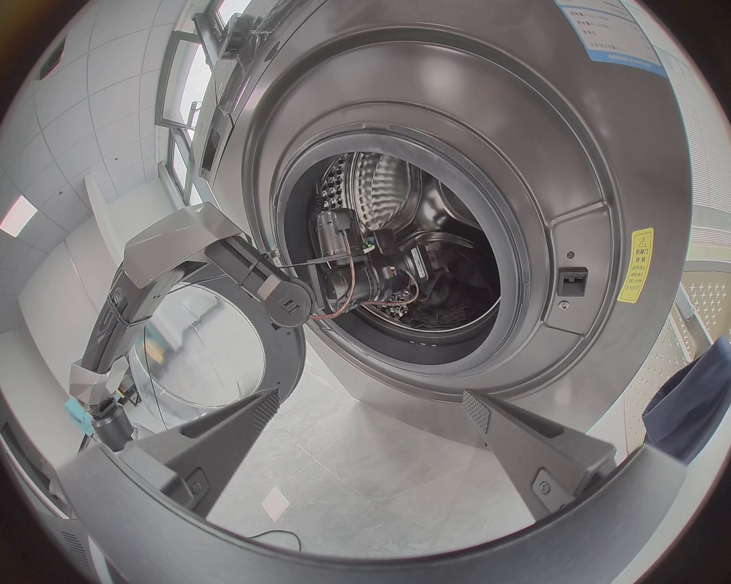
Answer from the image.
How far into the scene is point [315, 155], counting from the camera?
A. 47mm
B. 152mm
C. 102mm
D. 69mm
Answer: B
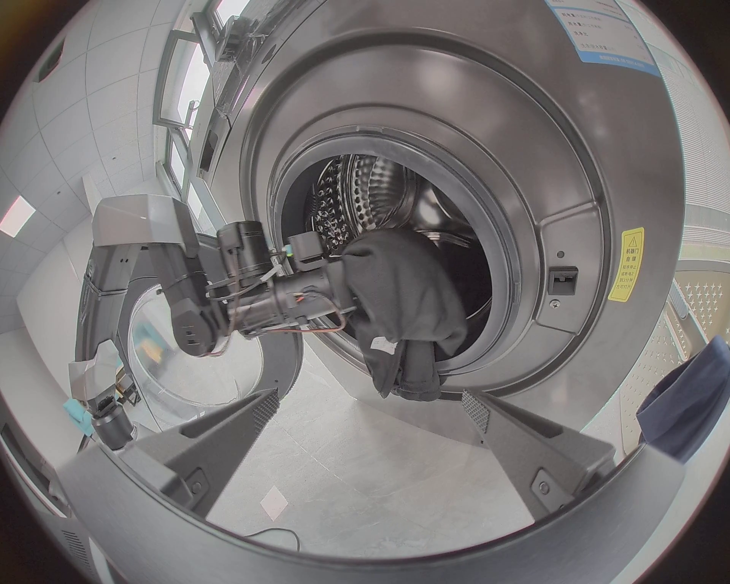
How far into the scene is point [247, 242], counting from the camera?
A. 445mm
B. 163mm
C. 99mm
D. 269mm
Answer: B
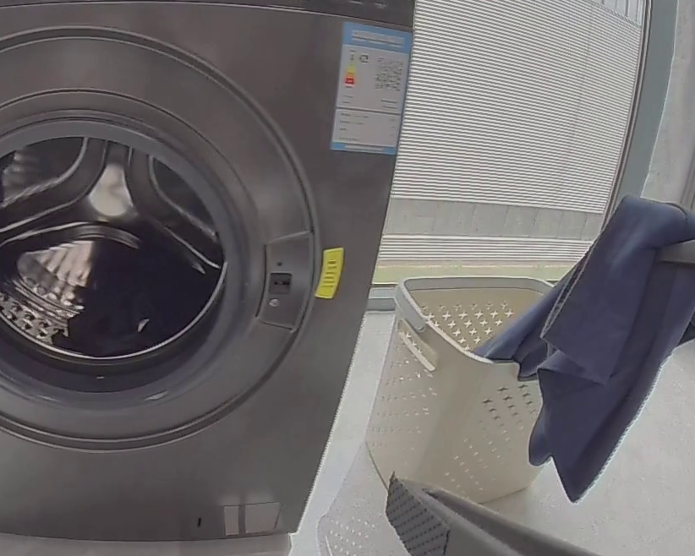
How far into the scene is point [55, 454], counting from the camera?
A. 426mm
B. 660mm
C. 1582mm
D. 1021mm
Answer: A
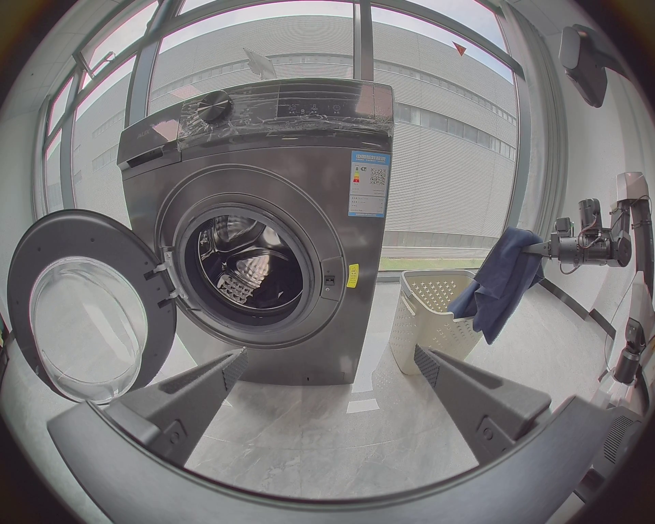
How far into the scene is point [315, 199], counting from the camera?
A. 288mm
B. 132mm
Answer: A
